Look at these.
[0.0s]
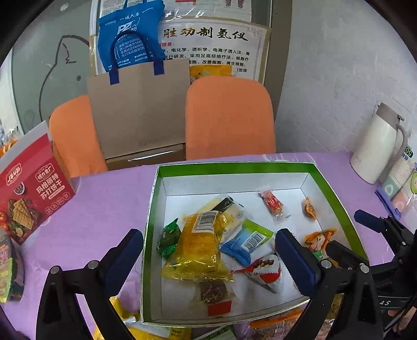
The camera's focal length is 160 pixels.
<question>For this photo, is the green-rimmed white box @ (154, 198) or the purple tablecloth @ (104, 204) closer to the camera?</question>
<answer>green-rimmed white box</answer>
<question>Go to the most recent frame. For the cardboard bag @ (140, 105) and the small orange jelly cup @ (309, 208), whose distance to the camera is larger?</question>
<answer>cardboard bag</answer>
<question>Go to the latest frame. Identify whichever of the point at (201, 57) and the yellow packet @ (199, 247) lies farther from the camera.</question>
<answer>point at (201, 57)</answer>
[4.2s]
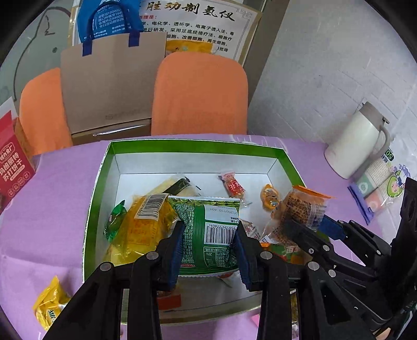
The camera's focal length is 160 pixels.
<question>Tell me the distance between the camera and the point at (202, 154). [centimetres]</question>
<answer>23.7</answer>
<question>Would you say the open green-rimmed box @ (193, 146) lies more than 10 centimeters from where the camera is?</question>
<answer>Yes.</answer>
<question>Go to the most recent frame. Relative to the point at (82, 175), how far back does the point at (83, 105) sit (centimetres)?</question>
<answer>21.2</answer>
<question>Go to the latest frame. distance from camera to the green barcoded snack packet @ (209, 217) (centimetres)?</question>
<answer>10.9</answer>
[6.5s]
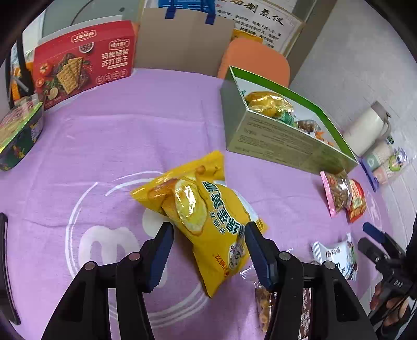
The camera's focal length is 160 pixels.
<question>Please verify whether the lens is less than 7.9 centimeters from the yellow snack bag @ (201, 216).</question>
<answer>No.</answer>
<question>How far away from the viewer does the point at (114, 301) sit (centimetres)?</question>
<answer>9.0</answer>
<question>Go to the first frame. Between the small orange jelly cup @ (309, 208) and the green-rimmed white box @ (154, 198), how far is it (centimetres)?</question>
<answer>25.6</answer>
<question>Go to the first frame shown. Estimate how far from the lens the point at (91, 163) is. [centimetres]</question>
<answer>61.5</answer>
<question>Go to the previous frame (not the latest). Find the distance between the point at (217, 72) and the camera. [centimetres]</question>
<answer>46.8</answer>
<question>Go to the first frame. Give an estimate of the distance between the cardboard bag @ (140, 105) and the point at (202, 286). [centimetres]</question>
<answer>62.3</answer>
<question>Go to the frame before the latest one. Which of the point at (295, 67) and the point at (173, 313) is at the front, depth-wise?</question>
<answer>point at (173, 313)</answer>
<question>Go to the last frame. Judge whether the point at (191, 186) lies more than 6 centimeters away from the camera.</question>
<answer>Yes.</answer>
